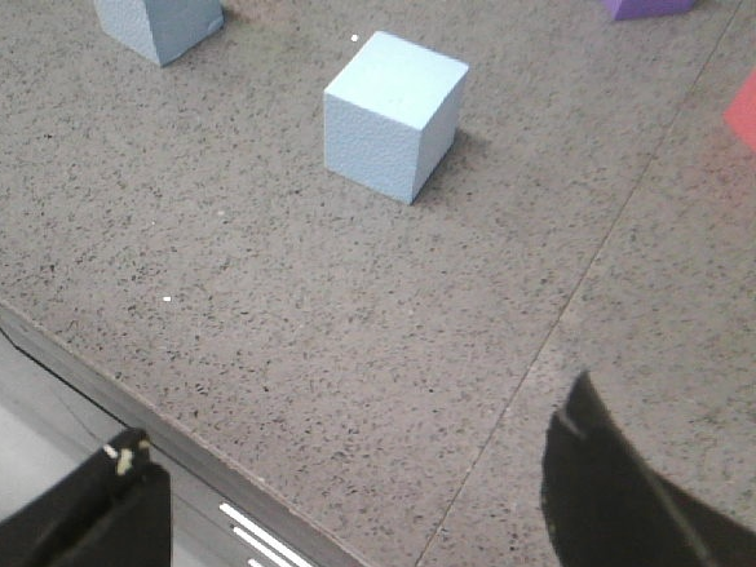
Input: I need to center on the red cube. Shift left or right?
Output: right
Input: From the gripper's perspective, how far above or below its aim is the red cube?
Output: 0.035 metres up
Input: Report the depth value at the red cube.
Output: 0.409 metres
